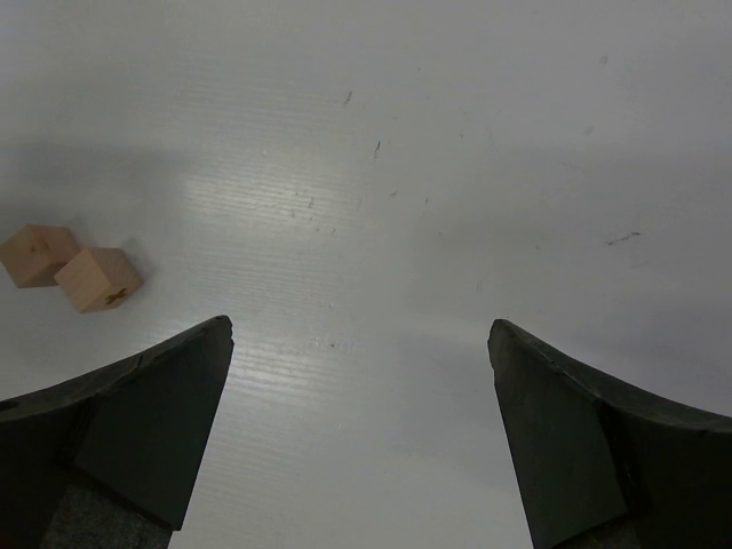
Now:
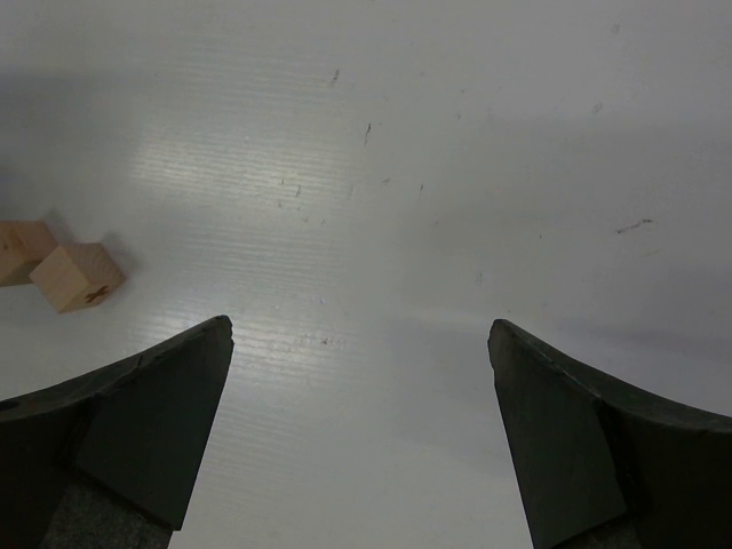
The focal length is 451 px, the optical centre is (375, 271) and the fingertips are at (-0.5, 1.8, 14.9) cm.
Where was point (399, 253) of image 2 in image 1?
[405, 262]
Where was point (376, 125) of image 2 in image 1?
[385, 142]
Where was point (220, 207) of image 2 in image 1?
[236, 216]
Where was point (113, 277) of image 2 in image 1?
[132, 281]
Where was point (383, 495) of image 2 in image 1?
[386, 498]
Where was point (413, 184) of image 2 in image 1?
[419, 198]
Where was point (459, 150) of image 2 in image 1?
[462, 167]
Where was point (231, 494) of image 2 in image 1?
[237, 494]
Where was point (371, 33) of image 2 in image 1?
[381, 60]
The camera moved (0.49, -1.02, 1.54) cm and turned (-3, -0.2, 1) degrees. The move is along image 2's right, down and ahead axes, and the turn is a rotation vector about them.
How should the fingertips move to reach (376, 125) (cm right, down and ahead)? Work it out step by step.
Match in image 1: (385, 142)
Lens distortion: small
Without the rotation = (385, 142) rotated by (3, 0.2, -1) degrees = (384, 116)
Disparity in y = 116 − 125 = -9 px, too small to triangulate
Estimated depth ≈ 24.8 cm
Right of the camera = (x − centre x) × depth / focal length = (376 − 375) × 24.8 / 451 = 0.1 cm
Down from the camera = (y − centre y) × depth / focal length = (125 − 271) × 24.8 / 451 = -8.0 cm
Offset = (right, down, depth) − fingertips = (0.1, -8.0, 24.8) − (-0.5, 1.8, 14.9) = (0.6, -9.8, 9.9) cm
Would the fingertips close on that exact spot? no
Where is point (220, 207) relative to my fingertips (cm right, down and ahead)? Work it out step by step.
Match in image 1: (236, 216)
Lens distortion: small
Without the rotation = (236, 216) rotated by (3, 0.2, -1) degrees = (236, 194)
Disparity in x = 236 − 220 = 16 px
Pixels from centre = 236 − 375 = -139 px
Depth = (focal length × move right − pixels from centre × move ahead) / disparity = (451 × 0.49 − (-139) × 1.54) / 16 = (220.99 − (-214.06)) / 16 = 435.05 / 16 = 27.2 cm
Right of the camera = (x − centre x) × depth / focal length = (220 − 375) × 27.2 / 451 = -9.3 cm
Down from the camera = (y − centre y) × depth / focal length = (207 − 271) × 27.2 / 451 = -3.9 cm
Offset = (right, down, depth) − fingertips = (-9.3, -3.9, 27.2) − (-0.5, 1.8, 14.9) = (-8.8, -5.7, 12.3) cm
Would the fingertips close on that exact spot? no
